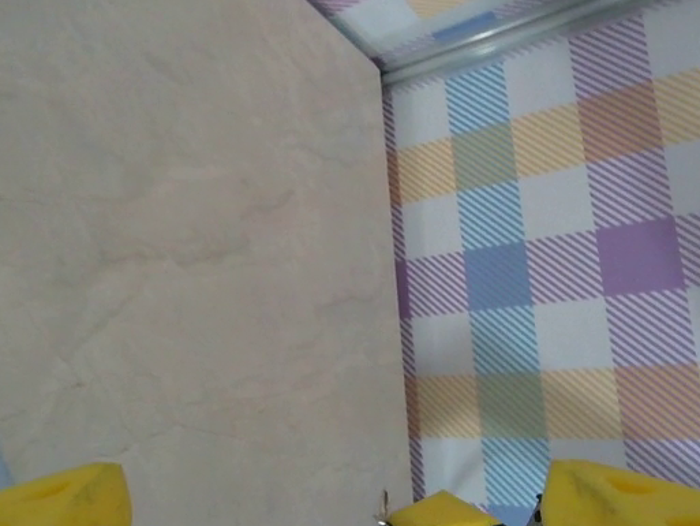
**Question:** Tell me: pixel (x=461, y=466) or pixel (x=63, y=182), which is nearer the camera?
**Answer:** Pixel (x=63, y=182).

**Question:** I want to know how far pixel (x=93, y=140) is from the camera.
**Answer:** About 35.2 cm.

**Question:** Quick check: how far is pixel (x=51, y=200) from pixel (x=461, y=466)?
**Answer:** About 63.4 cm.

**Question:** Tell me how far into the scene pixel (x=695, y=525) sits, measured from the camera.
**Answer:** About 7.0 cm.

